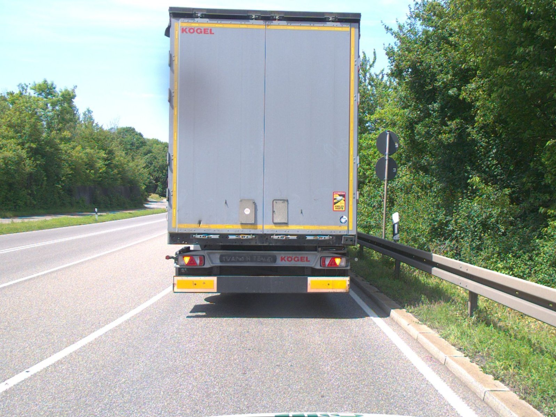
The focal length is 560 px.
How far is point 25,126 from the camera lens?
176 feet

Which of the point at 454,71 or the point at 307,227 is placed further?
the point at 454,71

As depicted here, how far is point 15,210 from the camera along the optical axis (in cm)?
4844

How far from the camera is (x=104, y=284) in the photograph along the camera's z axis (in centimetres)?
1048

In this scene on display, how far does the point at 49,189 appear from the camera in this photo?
57.0 meters

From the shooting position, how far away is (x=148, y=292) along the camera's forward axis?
31.2 ft

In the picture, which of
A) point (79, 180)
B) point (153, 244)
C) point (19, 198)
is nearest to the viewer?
point (153, 244)

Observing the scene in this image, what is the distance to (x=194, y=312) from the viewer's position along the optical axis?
25.5 feet

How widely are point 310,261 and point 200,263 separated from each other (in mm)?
1506

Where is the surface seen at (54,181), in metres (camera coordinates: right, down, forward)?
(-24.44, -2.78, 61.80)

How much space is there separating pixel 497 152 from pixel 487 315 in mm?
7356

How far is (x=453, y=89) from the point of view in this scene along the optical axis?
13510 mm

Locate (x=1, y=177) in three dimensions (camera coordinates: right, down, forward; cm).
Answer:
(-2221, -238, 4561)

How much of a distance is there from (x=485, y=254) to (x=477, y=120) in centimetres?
281

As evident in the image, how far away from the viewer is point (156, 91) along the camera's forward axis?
725 cm

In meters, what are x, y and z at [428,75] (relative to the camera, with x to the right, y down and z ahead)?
(3.89, -3.27, 14.42)

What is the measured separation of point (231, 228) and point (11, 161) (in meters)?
45.8

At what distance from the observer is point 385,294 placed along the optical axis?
29.8 ft

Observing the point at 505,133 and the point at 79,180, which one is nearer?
the point at 505,133

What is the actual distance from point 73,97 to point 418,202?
185ft

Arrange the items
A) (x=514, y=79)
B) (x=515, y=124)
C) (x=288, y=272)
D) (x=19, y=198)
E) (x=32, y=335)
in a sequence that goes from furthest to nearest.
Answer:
(x=19, y=198), (x=515, y=124), (x=514, y=79), (x=288, y=272), (x=32, y=335)

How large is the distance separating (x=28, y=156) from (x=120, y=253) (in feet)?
132

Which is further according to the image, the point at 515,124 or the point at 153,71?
the point at 515,124
